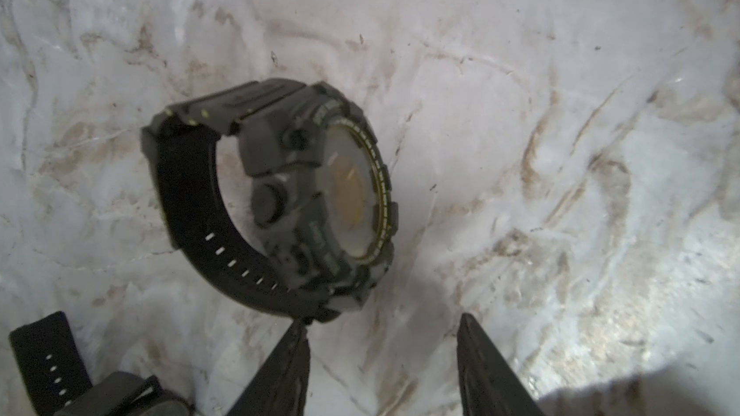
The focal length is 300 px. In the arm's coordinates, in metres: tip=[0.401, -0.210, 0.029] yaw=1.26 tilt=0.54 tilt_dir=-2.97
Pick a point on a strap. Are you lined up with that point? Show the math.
Strap: pixel (52, 370)
Spot straight below the gripper: (388, 310)
Offset right in the image: about -0.170 m
Offset up in the image: about -0.043 m
Image right, in the arm's axes = (cos(yaw), sin(yaw)) = (cos(1.26), sin(1.26)) = (0.306, 0.952)
Image up, in the arm's axes = (-sin(yaw), cos(yaw)) = (-0.952, 0.306)
Move = offset right * image right + offset up * image up = -0.170 * (0.306, 0.952) + (-0.043) * (-0.952, 0.306) = (-0.011, -0.175) m
Goal = tip + move = (0.401, -0.210) + (-0.011, -0.175) = (0.390, -0.385) m
Distance to move = sqrt((-0.011)^2 + (-0.175)^2) = 0.175 m
Lined up (within 0.02 m)? 0.175 >= 0.02, so no
